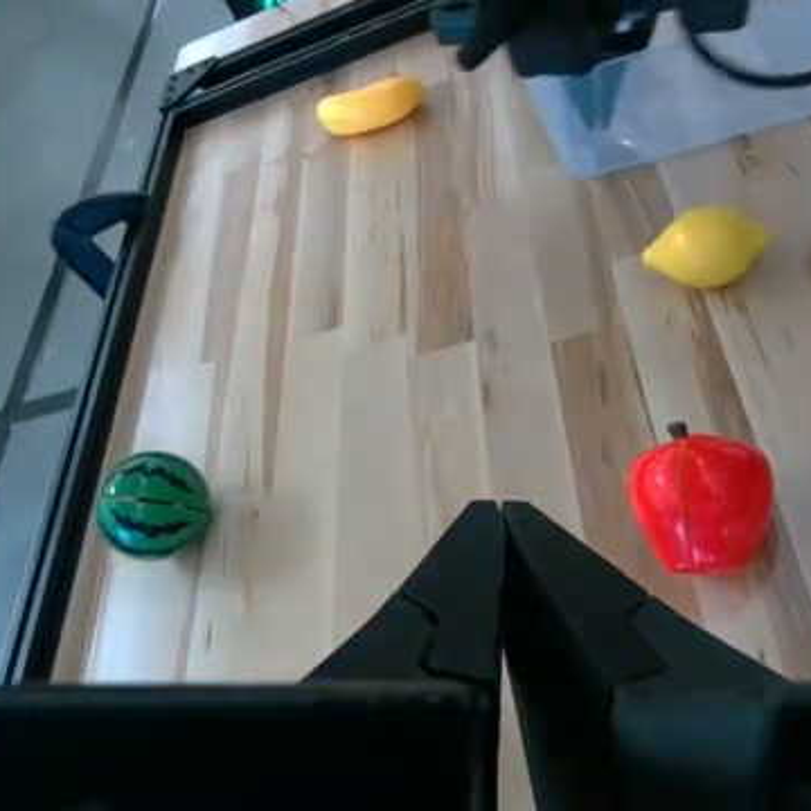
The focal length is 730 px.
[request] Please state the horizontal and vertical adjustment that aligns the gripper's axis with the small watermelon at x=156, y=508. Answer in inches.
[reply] left 6.7, down 5.2
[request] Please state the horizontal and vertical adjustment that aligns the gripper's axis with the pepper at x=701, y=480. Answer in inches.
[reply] right 3.7, down 2.9
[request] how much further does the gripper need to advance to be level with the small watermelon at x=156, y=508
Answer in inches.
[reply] 10.3
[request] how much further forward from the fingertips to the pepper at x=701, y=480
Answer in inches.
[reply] 6.9
